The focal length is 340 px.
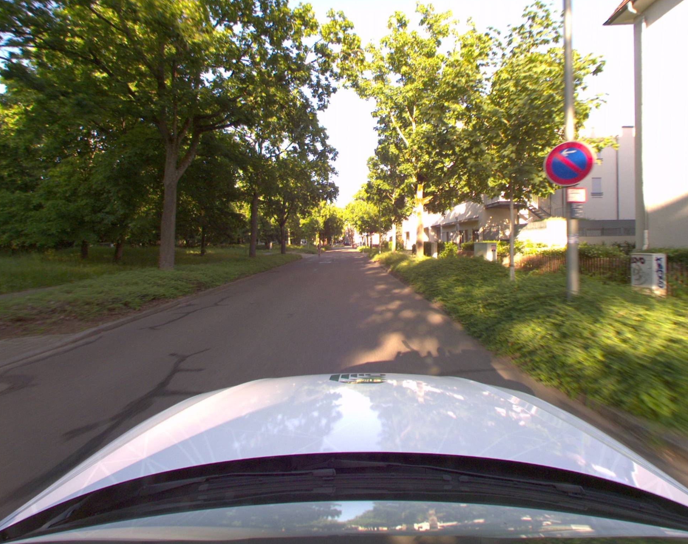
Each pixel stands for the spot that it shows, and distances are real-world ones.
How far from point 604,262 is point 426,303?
604cm

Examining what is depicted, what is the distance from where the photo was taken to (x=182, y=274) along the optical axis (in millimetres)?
11162

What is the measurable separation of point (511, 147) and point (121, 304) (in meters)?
9.50

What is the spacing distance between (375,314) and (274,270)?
14.7 m

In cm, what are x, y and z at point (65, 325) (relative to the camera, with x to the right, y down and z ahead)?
(-518, 97, 666)

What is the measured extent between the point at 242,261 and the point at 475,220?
20797 millimetres

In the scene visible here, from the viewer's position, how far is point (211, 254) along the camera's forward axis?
30045mm

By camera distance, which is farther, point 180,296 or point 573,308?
point 180,296

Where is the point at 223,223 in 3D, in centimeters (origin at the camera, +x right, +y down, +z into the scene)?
(-1089, -442, 3106)

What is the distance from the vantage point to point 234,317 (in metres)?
7.36

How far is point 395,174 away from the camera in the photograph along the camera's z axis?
29618 millimetres

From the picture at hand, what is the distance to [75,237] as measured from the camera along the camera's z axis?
15.3m

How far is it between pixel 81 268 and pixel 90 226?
2.11m

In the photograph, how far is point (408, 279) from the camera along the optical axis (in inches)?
525

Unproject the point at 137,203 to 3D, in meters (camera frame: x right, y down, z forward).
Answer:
(-9.31, -3.08, 15.57)

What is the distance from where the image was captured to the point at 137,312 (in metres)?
8.12

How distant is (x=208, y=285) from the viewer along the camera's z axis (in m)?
12.5

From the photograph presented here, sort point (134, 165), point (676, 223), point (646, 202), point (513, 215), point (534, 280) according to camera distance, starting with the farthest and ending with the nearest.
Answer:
point (134, 165) → point (646, 202) → point (676, 223) → point (513, 215) → point (534, 280)

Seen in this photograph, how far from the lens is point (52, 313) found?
22.5 feet

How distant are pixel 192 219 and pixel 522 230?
25.5 m

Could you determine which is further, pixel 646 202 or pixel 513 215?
pixel 646 202

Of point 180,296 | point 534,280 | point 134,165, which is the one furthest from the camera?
point 134,165

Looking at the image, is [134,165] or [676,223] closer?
[676,223]
